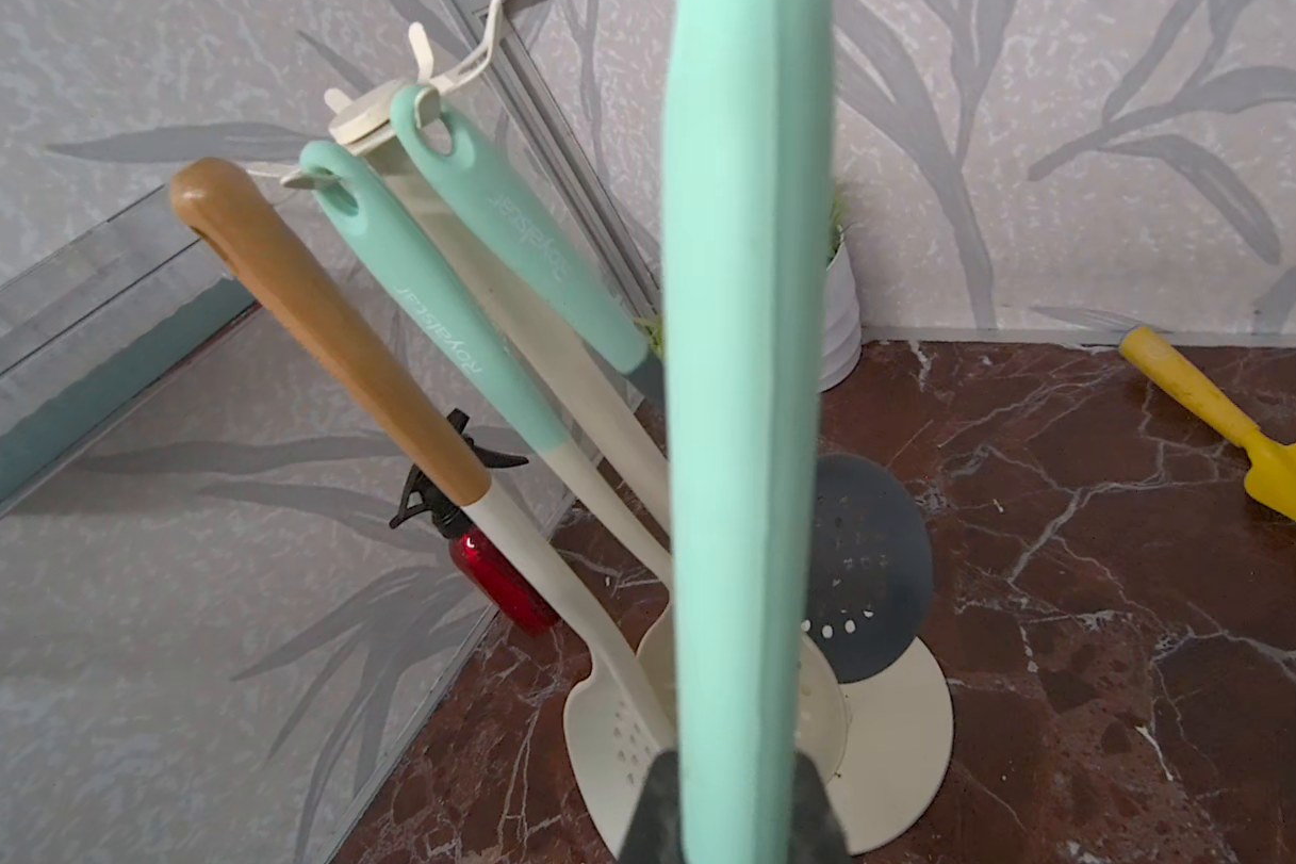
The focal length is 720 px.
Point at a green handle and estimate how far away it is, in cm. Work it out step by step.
Position in the image: (356, 198)
Edges: (311, 143), (550, 449)
Apparent span = √((550 − 311)² + (449 − 143)²) = 388 px
True span ≈ 10.9 cm
Depth = focal length × true span ÷ apparent span = 720 × 10.9 ÷ 388 = 20.2 cm
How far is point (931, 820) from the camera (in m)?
0.39
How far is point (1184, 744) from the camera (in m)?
0.37
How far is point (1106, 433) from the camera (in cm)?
51.2
